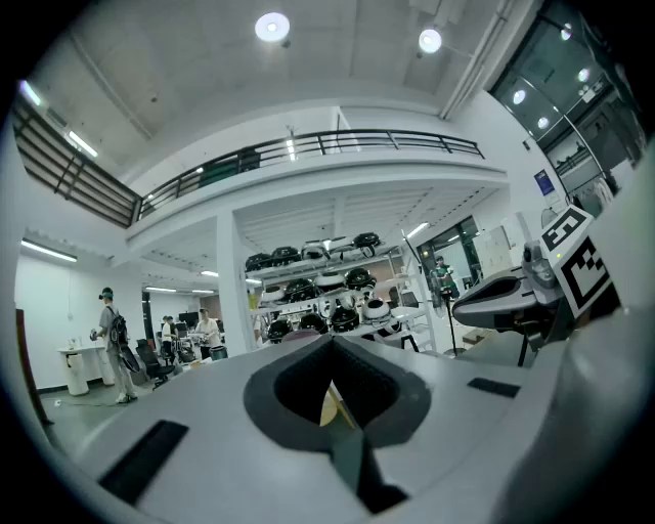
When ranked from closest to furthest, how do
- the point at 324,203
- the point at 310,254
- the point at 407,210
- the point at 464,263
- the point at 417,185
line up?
1. the point at 310,254
2. the point at 417,185
3. the point at 324,203
4. the point at 407,210
5. the point at 464,263

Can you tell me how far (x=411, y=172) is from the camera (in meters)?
1.841

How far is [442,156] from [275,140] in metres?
2.732

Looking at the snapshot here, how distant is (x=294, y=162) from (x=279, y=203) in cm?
54.3

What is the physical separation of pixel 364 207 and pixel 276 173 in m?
1.799

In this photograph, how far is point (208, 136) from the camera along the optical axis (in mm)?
2399

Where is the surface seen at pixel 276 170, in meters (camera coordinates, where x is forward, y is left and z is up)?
(1.675, 0.635, 1.080)

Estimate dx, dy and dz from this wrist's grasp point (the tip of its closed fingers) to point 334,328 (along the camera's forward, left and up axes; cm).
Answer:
(160.0, -4.9, -74.8)

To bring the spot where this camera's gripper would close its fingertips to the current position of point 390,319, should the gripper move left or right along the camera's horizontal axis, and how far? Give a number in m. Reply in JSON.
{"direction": "right", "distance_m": 0.657}

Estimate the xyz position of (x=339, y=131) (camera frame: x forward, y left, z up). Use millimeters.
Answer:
(2225, -173, 2211)

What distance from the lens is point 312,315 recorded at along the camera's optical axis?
173.0 centimetres

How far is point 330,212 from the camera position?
283.2cm

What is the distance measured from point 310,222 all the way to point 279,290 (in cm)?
175.1

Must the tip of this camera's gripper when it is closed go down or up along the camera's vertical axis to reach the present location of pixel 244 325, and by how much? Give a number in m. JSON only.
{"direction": "down", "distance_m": 0.646}

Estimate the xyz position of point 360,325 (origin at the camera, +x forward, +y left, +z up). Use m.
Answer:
(1.627, -0.351, -0.745)

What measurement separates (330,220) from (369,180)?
57.48 inches

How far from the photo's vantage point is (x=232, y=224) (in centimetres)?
164.6

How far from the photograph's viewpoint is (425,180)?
1.875 meters

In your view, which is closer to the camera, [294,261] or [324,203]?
[294,261]

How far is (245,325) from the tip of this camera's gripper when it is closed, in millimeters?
1735

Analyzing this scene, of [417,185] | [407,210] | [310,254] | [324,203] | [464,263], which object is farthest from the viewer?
[464,263]

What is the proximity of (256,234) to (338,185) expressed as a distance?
2.086 meters

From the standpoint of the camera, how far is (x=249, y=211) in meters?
1.782

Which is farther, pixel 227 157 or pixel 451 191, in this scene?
pixel 451 191

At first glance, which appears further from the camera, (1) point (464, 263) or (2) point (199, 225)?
(1) point (464, 263)

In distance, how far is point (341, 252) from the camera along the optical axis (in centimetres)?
163.4

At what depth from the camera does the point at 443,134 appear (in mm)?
2418
